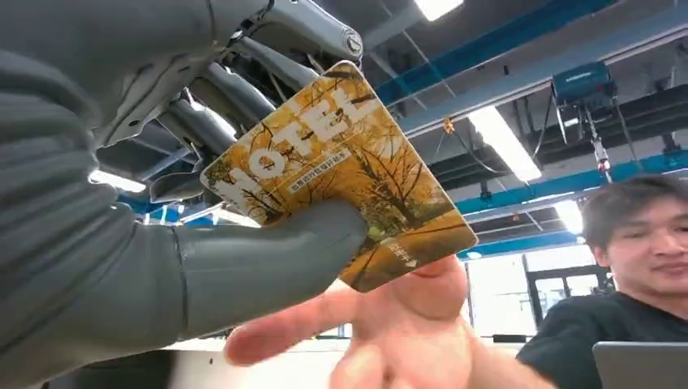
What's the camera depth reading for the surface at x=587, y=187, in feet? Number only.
8.9
